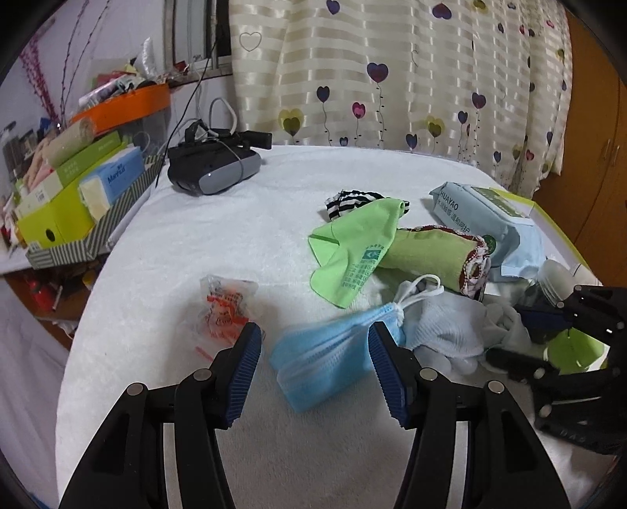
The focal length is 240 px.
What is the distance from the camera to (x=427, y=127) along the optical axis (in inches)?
25.14

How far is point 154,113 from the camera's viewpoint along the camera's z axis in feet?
1.48

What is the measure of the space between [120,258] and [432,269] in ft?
1.05

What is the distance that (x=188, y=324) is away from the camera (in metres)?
0.17

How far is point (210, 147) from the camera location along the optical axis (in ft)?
0.98

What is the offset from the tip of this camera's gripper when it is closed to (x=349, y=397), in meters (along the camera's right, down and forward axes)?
(0.024, 0.052, 0.009)

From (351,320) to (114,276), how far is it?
0.831 feet

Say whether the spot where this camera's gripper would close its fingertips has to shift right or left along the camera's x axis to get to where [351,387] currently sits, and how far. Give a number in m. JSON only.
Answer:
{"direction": "right", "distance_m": 0.026}

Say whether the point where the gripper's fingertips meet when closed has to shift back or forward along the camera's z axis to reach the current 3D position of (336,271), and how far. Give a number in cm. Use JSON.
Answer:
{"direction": "forward", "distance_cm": 8.0}

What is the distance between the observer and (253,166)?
35.9 centimetres

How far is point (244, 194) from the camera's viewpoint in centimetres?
32.0

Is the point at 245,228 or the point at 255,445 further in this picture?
the point at 245,228

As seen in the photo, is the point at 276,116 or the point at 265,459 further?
the point at 276,116

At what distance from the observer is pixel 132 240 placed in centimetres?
24.6

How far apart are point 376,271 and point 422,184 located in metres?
0.26

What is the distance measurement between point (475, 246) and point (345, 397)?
138mm

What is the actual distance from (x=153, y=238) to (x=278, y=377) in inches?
9.40

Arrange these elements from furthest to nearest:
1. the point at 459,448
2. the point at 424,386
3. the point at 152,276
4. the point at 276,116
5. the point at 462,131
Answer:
the point at 462,131 > the point at 276,116 > the point at 152,276 > the point at 459,448 > the point at 424,386

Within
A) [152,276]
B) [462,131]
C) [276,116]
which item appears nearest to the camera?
[152,276]

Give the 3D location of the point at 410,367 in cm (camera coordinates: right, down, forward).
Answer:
(3.7, 3.9, 8.1)

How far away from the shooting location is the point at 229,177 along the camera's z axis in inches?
12.55

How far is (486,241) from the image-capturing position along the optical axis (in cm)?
21.8

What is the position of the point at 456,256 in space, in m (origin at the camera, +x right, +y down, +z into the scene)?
(0.096, -0.006, 0.141)

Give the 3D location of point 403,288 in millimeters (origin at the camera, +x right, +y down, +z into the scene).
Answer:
(63, 16, 158)

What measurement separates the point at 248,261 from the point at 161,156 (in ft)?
1.42

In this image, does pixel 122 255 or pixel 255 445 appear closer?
pixel 255 445

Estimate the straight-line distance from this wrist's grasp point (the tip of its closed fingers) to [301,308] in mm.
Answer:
61
